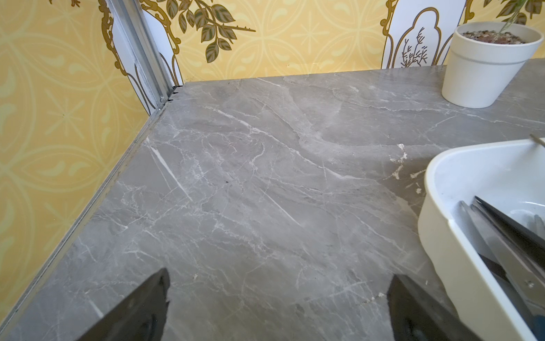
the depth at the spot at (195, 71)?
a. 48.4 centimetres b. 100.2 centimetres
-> a
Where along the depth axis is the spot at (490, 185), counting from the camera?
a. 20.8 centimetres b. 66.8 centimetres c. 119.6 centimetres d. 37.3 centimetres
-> a
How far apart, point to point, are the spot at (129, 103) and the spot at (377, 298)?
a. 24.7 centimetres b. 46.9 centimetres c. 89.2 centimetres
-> b
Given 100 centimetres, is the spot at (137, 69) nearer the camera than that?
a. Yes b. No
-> a
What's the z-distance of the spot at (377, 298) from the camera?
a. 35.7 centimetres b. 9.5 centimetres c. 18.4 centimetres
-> c
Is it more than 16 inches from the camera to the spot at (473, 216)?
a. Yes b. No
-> b
